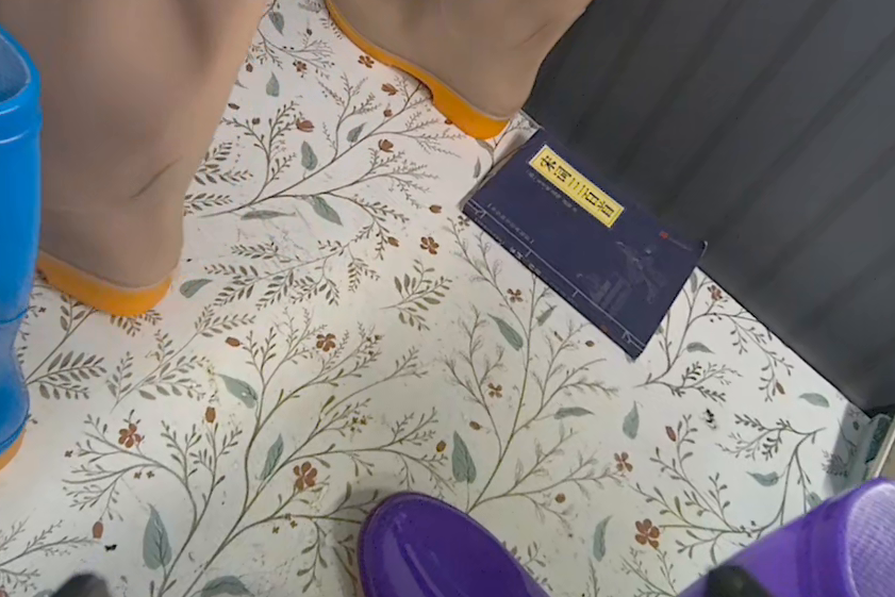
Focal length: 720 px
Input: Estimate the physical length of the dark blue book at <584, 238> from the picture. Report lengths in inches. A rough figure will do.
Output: It measures roughly 7 in.
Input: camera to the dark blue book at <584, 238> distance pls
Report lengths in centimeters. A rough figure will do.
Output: Maybe 63 cm.
